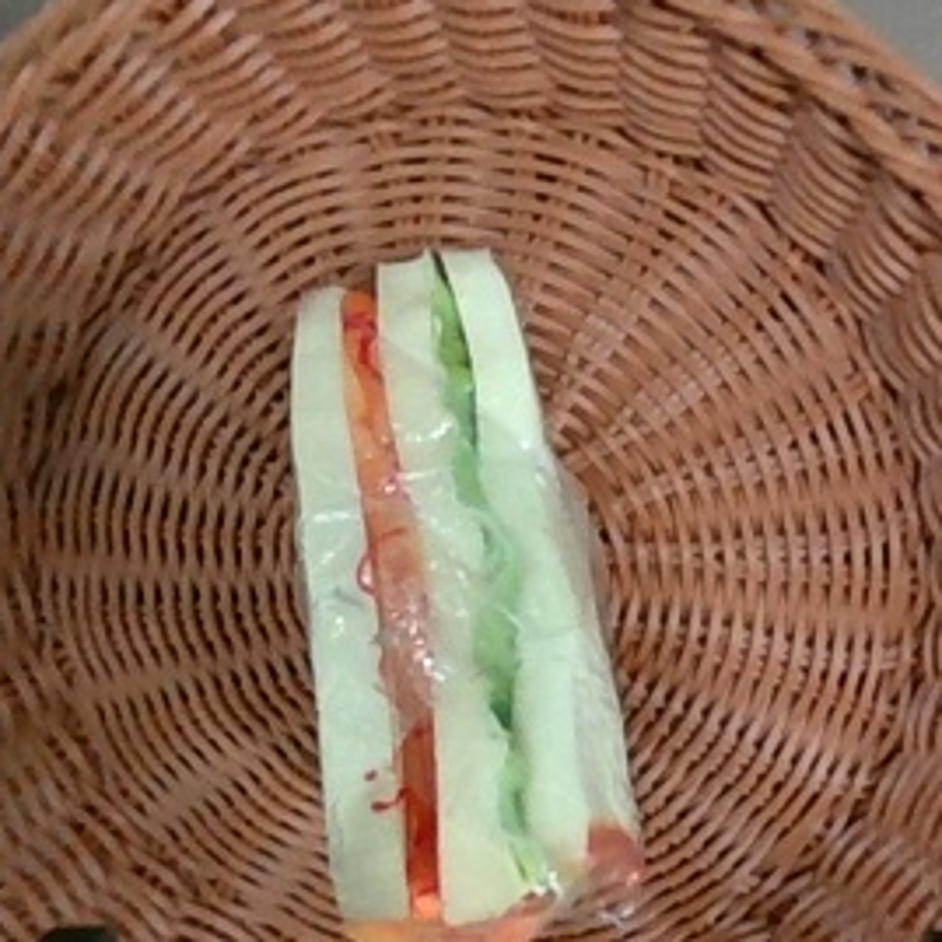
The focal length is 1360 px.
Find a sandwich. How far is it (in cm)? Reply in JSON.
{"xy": [456, 607], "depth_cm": 24.3}
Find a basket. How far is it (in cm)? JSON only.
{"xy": [905, 365], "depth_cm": 30.5}
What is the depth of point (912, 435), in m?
0.313
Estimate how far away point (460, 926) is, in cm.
21.2
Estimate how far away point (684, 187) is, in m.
0.312
